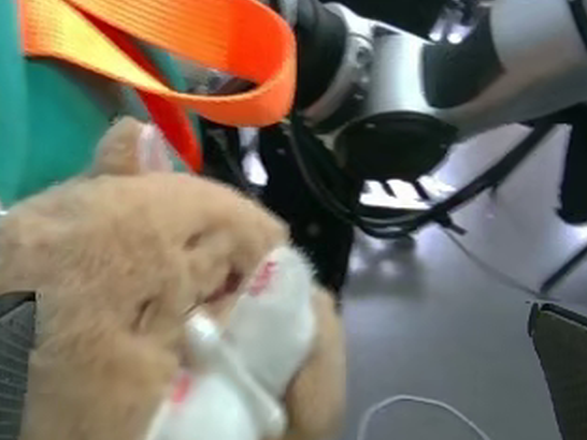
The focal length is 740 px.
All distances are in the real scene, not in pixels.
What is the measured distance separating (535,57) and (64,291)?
32.0cm

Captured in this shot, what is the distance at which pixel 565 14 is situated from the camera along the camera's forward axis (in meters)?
0.367

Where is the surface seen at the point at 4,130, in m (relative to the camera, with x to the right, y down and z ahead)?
(-0.053, -0.017, 0.133)

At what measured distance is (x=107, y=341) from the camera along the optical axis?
0.111m

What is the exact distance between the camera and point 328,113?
1.312 feet

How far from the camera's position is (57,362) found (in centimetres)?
10.7

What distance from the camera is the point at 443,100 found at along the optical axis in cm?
40.1

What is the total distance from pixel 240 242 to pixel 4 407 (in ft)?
0.187

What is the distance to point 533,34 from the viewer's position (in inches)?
14.76

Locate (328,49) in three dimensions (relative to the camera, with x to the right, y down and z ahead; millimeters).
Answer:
(16, -85, 379)

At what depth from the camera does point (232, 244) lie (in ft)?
0.433

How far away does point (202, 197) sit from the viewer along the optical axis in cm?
13.4

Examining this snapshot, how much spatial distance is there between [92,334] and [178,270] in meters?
0.018

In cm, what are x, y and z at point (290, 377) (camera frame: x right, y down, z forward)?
(-0.1, 2.9, 13.5)

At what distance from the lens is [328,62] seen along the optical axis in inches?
15.04

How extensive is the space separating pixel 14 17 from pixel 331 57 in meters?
0.250
